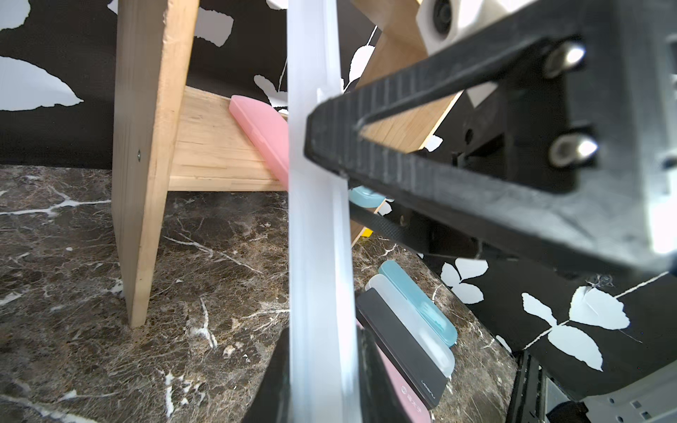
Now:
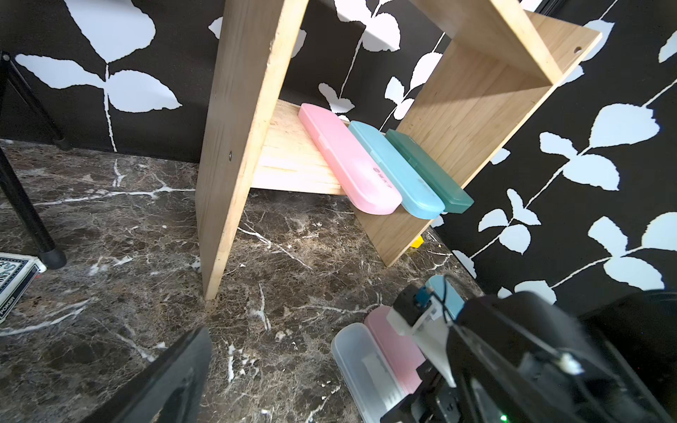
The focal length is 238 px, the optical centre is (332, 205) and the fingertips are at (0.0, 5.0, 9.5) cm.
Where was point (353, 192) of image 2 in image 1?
[290, 184]
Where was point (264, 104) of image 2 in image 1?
[169, 90]
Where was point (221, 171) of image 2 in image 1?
[131, 175]
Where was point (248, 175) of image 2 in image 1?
[162, 176]
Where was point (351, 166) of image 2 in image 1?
[287, 157]
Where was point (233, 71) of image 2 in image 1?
[133, 54]
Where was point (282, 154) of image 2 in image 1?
[208, 150]
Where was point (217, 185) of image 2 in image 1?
[130, 192]
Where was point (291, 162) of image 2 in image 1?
[219, 159]
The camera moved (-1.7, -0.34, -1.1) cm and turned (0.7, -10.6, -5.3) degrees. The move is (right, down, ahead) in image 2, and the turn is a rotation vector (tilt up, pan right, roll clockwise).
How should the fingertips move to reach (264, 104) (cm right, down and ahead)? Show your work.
Match in image 1: (169, 90)
Lens distortion: small
Without the rotation = (169, 90) rotated by (-0.7, 10.6, 5.3) degrees = (237, 93)
Parallax in x = 237 - 264 = -27 px
Pixels from centre = 237 - 332 = -95 px
Depth = (focal length * move right - pixels from centre * move ahead) / parallax = (238 * (-1.7) - (-95) * (-1.1)) / (-27) = (-404.6 - 104.5) / (-27) = -509.1 / (-27) = 18.9 cm
Right of the camera ≈ -5.4 cm
Down from the camera ≈ -7.5 cm
From the fingertips = (right, down, depth) - fingertips = (-5.4, -7.5, 18.9) - (0.0, 5.0, 9.5) = (-5.4, -12.5, 9.4) cm
Between the fingers? no
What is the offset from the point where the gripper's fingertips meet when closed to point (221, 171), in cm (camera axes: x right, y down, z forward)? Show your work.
Match in image 1: (131, 175)
Lens distortion: small
Without the rotation = (131, 175) rotated by (-0.7, 10.6, 5.3) degrees = (200, 167)
Parallax in x = 200 - 221 = -21 px
Pixels from centre = 200 - 332 = -132 px
Depth = (focal length * move right - pixels from centre * move ahead) / parallax = (238 * (-1.7) - (-132) * (-1.1)) / (-21) = (-404.6 - 145.2) / (-21) = -549.8 / (-21) = 26.2 cm
Right of the camera ≈ -12.3 cm
Down from the camera ≈ -3.5 cm
From the fingertips = (right, down, depth) - fingertips = (-12.3, -3.5, 26.2) - (0.0, 5.0, 9.5) = (-12.3, -8.5, 16.7) cm
Between the fingers? no
